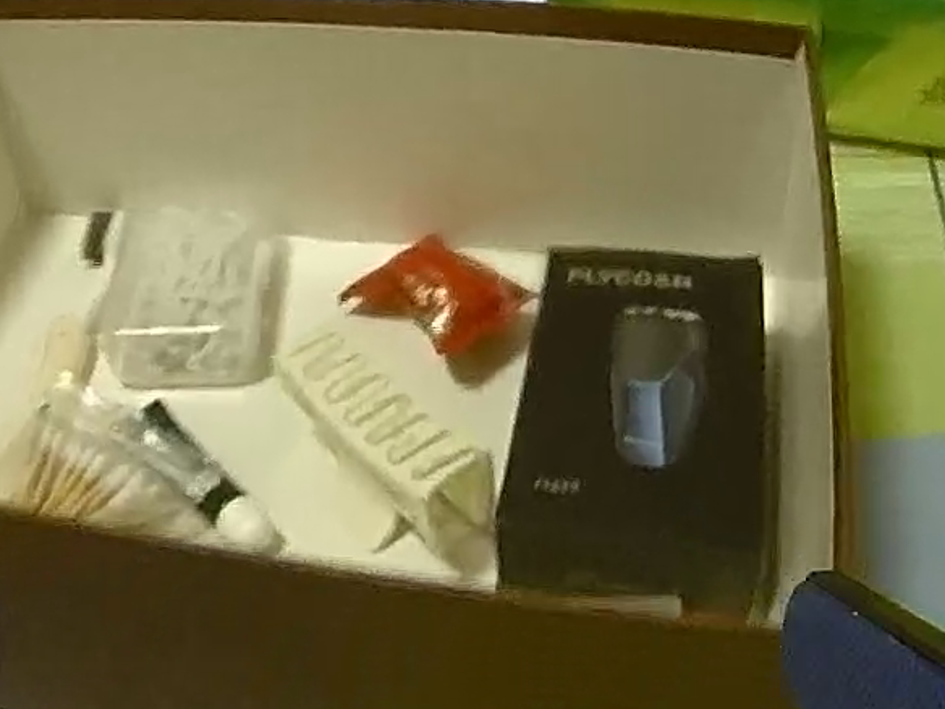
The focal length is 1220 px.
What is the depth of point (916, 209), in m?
0.499
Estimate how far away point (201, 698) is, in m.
0.304
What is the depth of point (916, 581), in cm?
36.1
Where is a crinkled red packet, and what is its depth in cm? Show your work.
Pixel: (436, 287)
Edge pixels: (382, 265), (498, 333)
Apparent size = sqrt((498 - 382)**2 + (333 - 265)**2) = 134 px
Actual size ~ 5.2 cm
Depth = focal length * actual size / apparent size = 1220 * 5.2 / 134 = 47.3 cm
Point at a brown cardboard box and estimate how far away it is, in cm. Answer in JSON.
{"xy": [233, 672], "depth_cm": 28.8}
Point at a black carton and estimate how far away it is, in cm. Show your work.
Pixel: (633, 423)
Edge pixels: (516, 423), (767, 438)
Apparent size = sqrt((767 - 516)**2 + (438 - 423)**2) = 251 px
Actual size ~ 7.7 cm
Depth = focal length * actual size / apparent size = 1220 * 7.7 / 251 = 37.4 cm
